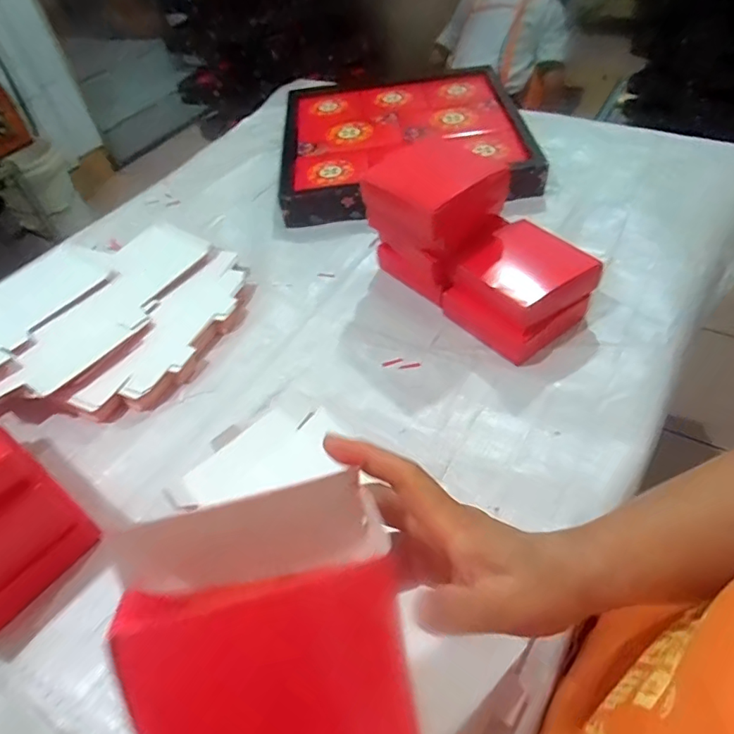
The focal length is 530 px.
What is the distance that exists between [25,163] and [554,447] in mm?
1704

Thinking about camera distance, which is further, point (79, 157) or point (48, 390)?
point (79, 157)

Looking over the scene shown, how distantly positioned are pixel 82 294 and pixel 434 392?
1.670ft

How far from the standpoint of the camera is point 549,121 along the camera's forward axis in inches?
36.67

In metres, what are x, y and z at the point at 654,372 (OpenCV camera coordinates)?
(0.323, 0.006, 0.594)

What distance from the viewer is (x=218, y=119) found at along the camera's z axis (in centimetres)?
155.7

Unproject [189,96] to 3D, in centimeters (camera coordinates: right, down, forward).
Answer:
(-49.1, -74.8, 145.5)

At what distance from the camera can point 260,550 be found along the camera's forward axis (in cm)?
27.5

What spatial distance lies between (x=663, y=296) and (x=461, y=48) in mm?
1381

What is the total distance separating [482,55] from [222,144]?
1055 mm

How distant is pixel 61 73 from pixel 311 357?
193.3 centimetres

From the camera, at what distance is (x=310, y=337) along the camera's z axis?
2.294 feet

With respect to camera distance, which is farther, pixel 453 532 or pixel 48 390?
pixel 48 390

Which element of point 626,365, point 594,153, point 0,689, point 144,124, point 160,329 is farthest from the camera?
point 144,124

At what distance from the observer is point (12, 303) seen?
2.364 feet

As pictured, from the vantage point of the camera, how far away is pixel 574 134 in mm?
909

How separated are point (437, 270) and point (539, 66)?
4.554 ft

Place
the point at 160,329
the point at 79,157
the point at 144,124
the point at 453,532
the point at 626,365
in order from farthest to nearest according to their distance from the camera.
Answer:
the point at 79,157, the point at 144,124, the point at 160,329, the point at 626,365, the point at 453,532

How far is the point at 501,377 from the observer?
62.3 centimetres

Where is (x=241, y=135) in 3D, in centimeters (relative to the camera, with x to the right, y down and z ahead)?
(-25.5, -47.0, 106.9)

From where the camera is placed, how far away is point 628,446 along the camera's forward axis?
547 mm

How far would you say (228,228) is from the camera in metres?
0.847

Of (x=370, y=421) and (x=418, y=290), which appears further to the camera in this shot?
(x=418, y=290)
